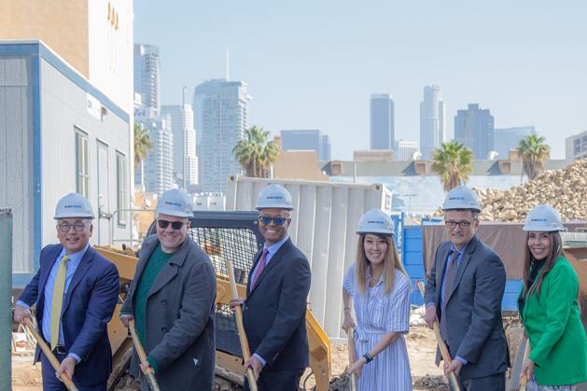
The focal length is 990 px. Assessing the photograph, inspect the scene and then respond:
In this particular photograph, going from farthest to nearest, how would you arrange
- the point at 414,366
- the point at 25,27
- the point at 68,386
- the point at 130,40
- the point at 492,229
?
the point at 130,40, the point at 25,27, the point at 492,229, the point at 414,366, the point at 68,386

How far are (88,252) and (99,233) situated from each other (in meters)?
11.4

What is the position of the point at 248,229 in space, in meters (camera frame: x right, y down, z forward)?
(-0.40, 0.30, 8.96)

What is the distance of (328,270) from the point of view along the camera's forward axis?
1501 cm

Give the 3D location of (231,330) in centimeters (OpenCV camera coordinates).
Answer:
(-54, 118, 863)

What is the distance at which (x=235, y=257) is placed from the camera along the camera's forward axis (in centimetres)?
898

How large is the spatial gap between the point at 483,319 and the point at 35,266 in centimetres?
920

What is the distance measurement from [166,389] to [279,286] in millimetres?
908

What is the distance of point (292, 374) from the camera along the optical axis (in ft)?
19.5

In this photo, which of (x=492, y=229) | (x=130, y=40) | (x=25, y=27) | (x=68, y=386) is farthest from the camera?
(x=130, y=40)

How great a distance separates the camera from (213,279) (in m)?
5.76

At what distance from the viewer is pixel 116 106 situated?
19.5m

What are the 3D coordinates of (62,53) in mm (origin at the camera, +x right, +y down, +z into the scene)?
(-7334, -4486, 32188)

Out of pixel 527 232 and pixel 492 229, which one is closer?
pixel 527 232

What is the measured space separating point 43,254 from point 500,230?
42.6 feet

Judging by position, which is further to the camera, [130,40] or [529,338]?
[130,40]

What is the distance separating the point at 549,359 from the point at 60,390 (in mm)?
2908

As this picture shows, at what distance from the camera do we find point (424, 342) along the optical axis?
59.1ft

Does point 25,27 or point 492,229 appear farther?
point 25,27

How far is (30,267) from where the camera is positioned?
1359 centimetres

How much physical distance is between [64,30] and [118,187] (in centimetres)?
1386

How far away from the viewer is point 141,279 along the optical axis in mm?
5905

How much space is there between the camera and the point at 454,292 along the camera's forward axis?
577 centimetres
